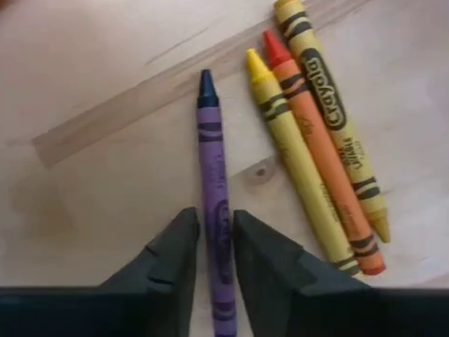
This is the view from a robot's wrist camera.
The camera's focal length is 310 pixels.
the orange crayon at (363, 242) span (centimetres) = 9.2
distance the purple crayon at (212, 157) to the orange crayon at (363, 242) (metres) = 0.060
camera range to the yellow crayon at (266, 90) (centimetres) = 10.2
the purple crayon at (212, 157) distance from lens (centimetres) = 10.1
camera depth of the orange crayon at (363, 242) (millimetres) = 105
